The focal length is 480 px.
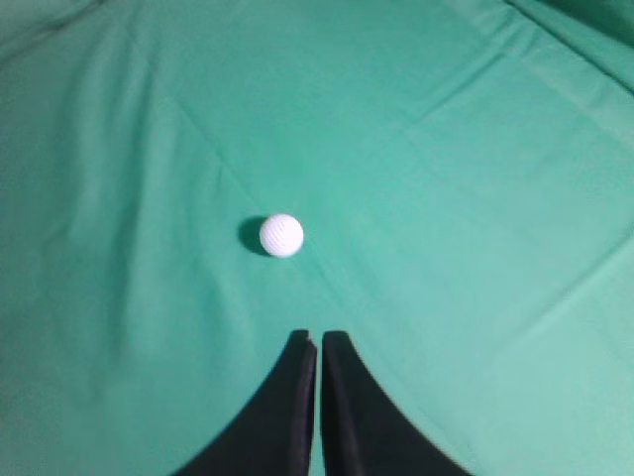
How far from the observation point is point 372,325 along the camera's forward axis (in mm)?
444

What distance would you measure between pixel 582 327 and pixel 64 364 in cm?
47.1

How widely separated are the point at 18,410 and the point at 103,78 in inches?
15.00

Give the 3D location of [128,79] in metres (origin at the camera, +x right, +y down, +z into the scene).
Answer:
(-0.234, -0.171, 0.599)

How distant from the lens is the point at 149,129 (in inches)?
22.12

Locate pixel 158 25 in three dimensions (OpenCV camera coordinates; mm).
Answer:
(-208, -253, 638)

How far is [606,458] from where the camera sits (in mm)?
382

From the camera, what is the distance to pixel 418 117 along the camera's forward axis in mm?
530

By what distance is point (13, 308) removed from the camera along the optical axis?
493 mm

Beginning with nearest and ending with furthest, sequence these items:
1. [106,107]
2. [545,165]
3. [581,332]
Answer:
[581,332] < [545,165] < [106,107]

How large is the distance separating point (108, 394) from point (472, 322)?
334 millimetres

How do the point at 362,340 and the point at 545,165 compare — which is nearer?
the point at 362,340

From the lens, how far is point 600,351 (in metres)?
0.413

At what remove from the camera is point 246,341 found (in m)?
0.450

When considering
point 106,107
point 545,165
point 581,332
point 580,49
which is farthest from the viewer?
point 106,107

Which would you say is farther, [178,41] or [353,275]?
[178,41]

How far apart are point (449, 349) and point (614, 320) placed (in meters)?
0.143

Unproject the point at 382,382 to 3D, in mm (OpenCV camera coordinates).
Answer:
(55, 141, 423)

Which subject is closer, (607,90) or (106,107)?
(607,90)

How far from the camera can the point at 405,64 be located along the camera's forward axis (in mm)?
561

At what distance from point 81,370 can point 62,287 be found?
90mm

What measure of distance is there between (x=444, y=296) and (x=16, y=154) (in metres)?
0.507

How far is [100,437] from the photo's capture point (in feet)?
1.414
